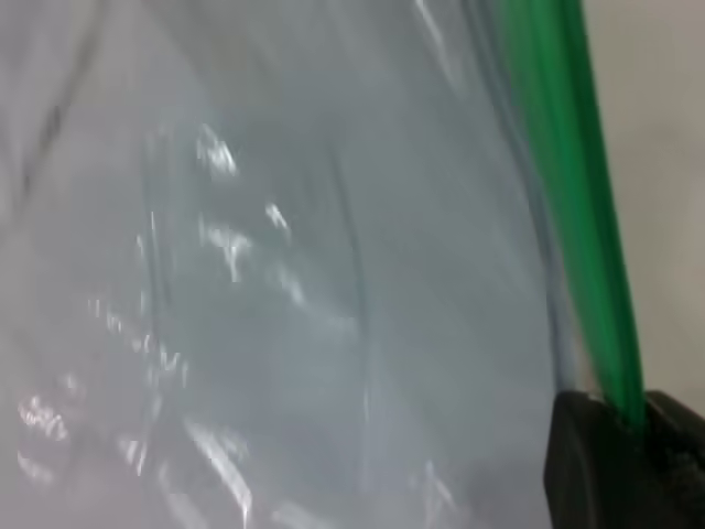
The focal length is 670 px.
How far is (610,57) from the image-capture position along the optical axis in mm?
209

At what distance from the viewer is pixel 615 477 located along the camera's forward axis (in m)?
0.099

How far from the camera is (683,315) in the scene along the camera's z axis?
0.588 feet

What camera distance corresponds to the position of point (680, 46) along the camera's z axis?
207 mm

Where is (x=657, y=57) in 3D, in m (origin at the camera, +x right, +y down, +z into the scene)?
(0.095, -0.065, 0.207)

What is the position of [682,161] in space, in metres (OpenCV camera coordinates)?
(0.096, -0.031, 0.194)

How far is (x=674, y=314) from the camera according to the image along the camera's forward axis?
7.08 inches

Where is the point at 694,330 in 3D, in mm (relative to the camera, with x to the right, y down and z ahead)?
(91, 16, 178)

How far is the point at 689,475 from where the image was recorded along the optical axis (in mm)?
99

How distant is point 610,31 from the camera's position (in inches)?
8.35

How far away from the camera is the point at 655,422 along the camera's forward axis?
113mm

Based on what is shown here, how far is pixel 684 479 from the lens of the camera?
9.9 centimetres
